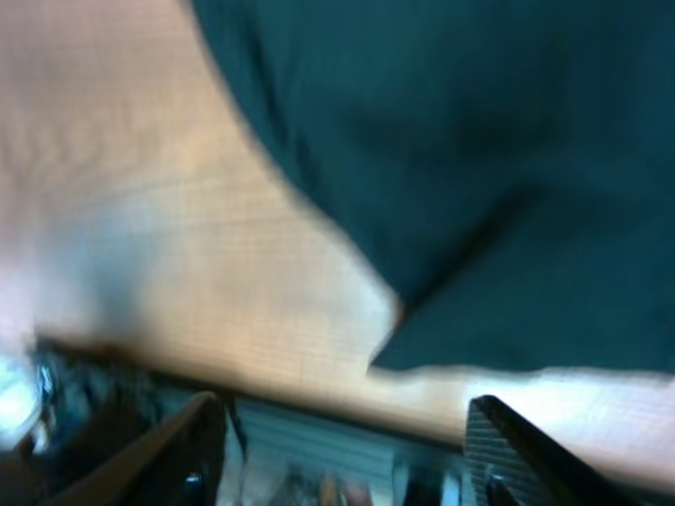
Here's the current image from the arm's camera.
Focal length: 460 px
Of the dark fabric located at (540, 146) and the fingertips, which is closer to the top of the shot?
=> the dark fabric located at (540, 146)
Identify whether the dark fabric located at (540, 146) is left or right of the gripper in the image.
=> right
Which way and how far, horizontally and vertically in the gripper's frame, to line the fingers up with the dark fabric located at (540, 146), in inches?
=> right: 3.3; up: 1.2
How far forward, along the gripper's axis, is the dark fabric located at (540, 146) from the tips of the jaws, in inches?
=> 4.9
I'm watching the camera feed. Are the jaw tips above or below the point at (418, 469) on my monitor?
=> above
